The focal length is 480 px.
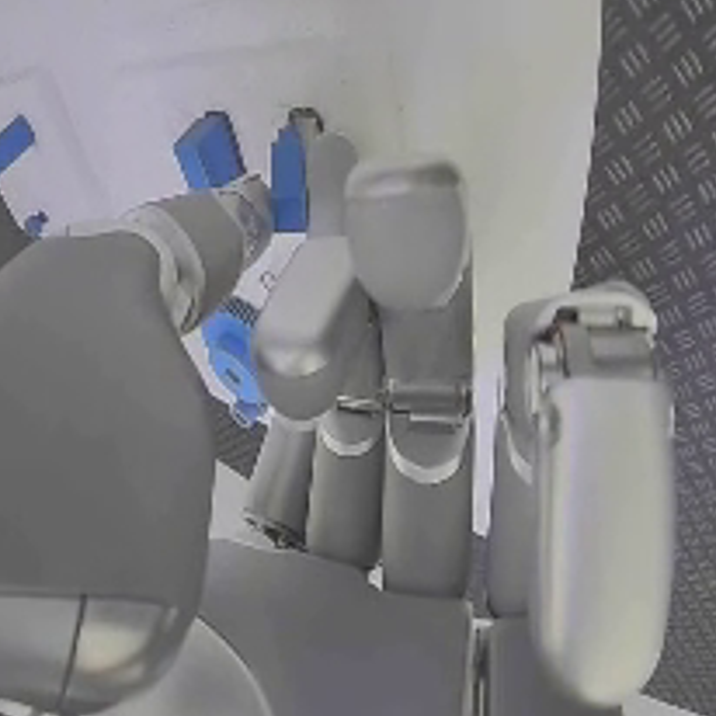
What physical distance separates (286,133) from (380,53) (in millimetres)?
33

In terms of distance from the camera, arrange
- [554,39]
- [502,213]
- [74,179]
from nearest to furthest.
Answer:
[554,39], [502,213], [74,179]

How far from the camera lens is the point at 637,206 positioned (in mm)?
116

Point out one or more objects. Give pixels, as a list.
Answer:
- small blue peg (293, 175)

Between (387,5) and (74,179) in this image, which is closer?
(387,5)

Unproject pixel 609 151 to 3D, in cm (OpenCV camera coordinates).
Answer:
(6.6, -3.9, 11.1)

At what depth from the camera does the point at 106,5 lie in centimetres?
13.2

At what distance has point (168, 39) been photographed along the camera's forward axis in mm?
132

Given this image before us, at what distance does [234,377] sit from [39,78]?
0.16 m

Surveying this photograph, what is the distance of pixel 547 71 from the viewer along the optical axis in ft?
0.33

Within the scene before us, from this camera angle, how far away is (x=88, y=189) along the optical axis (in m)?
0.21

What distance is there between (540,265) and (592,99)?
1.77 inches

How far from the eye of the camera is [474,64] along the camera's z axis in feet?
0.35

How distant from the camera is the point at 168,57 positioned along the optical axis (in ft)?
0.45

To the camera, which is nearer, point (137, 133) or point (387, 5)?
point (387, 5)

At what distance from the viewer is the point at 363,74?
0.380ft

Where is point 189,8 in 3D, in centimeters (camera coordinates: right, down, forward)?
(-4.8, -8.5, 12.0)

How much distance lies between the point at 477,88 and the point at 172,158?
123 mm
